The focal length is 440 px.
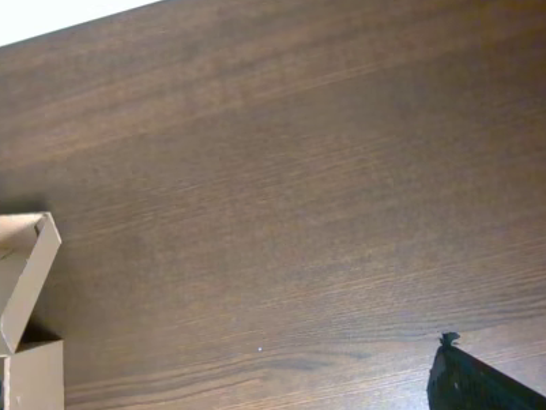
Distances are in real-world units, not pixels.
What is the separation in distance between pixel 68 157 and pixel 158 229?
12.9cm

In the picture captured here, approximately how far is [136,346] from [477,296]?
13.13 inches

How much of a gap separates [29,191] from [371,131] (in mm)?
369

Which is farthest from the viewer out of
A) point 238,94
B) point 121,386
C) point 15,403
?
point 238,94

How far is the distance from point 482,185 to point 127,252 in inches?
14.30

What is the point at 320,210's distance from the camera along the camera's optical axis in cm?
45.6

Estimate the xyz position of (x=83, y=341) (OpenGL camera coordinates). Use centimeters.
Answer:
(-19.1, -13.8, -42.5)

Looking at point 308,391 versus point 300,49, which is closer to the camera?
point 308,391

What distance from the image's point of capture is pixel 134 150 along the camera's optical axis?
460 mm

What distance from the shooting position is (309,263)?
0.447m

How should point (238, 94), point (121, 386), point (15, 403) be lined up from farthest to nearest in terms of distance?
point (238, 94) → point (121, 386) → point (15, 403)

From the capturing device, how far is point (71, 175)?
1.486 ft

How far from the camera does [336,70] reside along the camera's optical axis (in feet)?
1.581

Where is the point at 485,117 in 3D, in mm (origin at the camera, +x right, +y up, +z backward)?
(213, 89, -478)

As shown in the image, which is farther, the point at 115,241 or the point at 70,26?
the point at 70,26

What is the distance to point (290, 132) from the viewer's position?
469mm

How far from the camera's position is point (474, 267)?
0.453 metres

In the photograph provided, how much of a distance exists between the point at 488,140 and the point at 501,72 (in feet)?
0.248

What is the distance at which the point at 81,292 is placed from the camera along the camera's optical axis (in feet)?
1.422

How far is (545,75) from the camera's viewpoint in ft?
1.601

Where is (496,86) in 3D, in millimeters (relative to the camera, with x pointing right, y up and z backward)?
(227, 122, -484)

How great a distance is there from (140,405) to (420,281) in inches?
11.70

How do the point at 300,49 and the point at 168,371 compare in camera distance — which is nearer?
the point at 168,371
